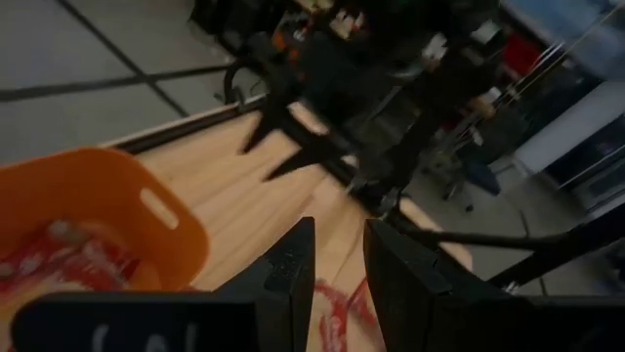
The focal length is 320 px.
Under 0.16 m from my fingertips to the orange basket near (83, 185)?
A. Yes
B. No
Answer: B
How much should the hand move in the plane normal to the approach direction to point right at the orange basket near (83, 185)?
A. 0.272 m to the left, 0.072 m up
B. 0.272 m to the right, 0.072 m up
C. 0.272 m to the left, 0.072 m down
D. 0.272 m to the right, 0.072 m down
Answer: C
